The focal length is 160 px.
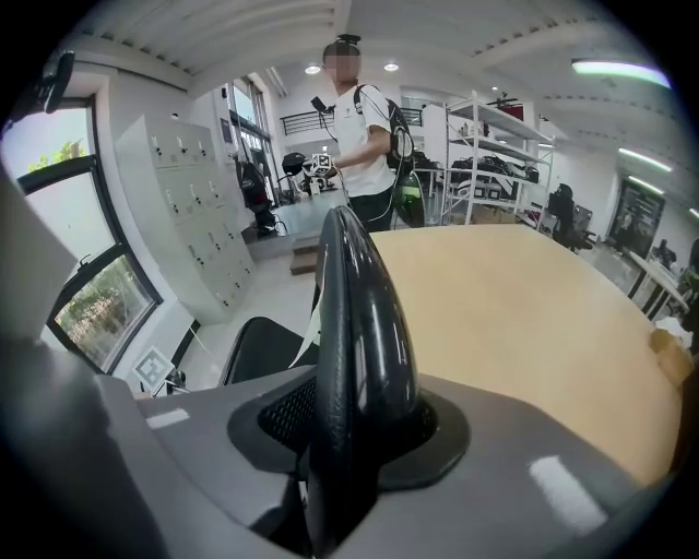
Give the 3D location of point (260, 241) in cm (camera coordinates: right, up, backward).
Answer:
(-131.8, 61.8, -226.8)

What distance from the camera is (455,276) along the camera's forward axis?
1.083 ft

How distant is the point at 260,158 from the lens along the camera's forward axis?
2.051m

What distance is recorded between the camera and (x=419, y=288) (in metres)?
0.314

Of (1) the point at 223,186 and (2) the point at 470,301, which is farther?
(1) the point at 223,186

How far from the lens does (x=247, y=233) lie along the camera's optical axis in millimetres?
2534

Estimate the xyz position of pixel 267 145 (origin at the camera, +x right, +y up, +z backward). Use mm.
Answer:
(-2726, 4586, -4257)

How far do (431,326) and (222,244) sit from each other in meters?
1.862

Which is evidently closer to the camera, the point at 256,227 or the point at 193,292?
the point at 193,292

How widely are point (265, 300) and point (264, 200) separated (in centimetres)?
157.5

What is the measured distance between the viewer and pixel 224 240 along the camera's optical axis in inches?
56.58

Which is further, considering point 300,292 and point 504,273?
point 300,292

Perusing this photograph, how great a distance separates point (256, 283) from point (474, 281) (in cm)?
212.8

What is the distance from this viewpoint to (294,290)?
5.531ft

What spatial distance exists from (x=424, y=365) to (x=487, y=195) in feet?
9.045

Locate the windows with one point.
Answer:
(92, 295)

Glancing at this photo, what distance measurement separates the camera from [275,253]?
2413mm

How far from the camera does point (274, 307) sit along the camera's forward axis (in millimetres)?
1509
